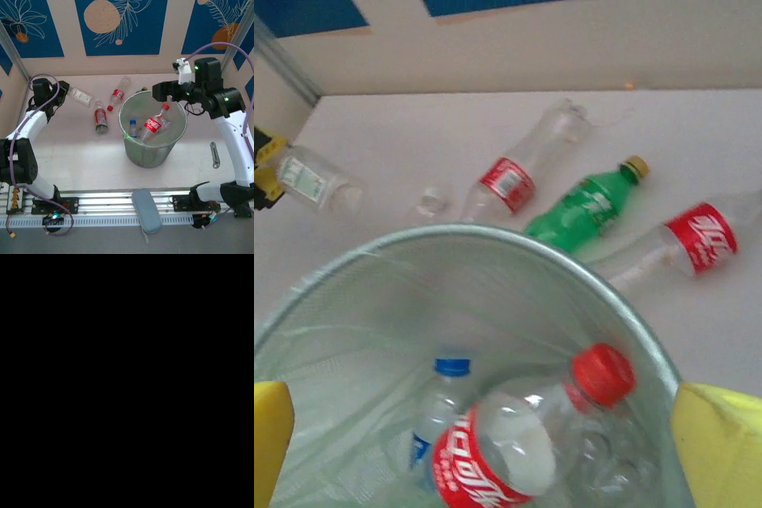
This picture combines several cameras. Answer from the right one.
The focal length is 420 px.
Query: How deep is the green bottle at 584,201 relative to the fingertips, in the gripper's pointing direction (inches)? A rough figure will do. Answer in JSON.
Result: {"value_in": 14}
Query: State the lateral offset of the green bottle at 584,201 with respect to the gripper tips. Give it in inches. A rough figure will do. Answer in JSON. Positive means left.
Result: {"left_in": -4}
